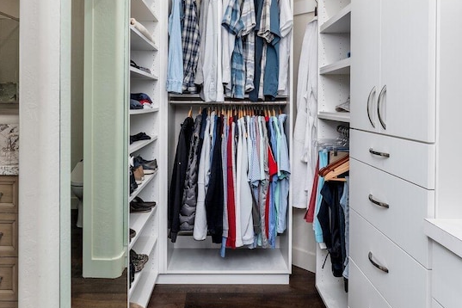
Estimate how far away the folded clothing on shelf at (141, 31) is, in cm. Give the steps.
Edge pixels: (129, 21), (154, 42)
True size ≈ 16.4 cm
Size in the image = sqrt((154 - 129)^2 + (42 - 21)^2) = 33 px
Focal length ≈ 430 px
Depth = focal length * true size / size in the image = 430 * 16.4 / 33 = 213.7 cm
